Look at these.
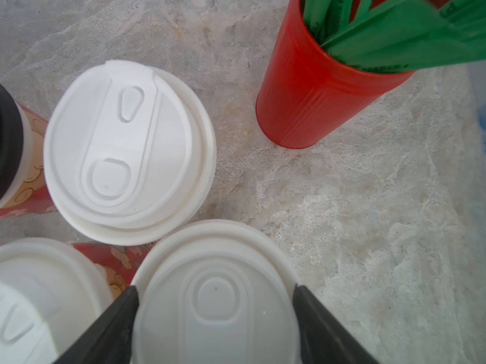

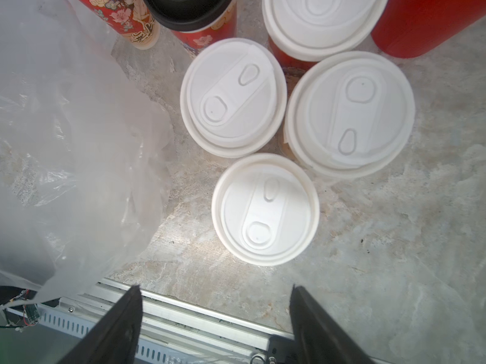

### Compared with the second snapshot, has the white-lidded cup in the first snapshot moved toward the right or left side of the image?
left

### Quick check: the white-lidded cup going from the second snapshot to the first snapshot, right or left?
left

